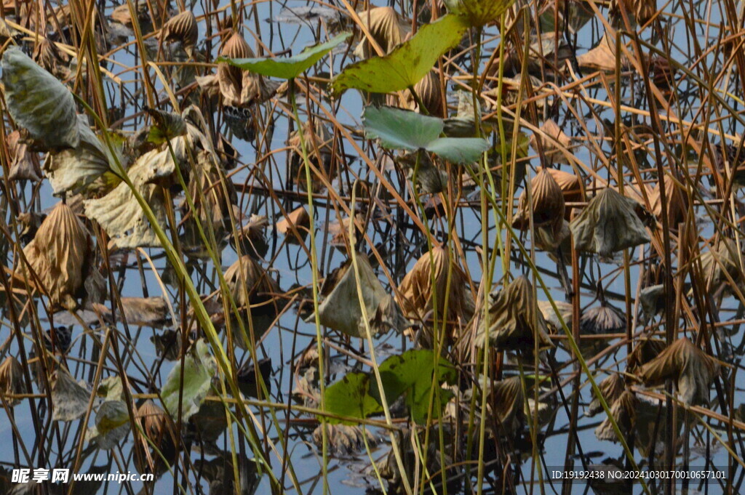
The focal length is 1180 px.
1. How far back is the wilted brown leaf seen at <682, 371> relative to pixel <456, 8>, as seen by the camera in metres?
About 0.39 meters
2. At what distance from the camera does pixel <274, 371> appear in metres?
About 3.15 meters
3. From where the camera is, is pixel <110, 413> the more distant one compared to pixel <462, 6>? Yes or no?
Yes
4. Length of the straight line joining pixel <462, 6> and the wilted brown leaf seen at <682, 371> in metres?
About 0.94 meters
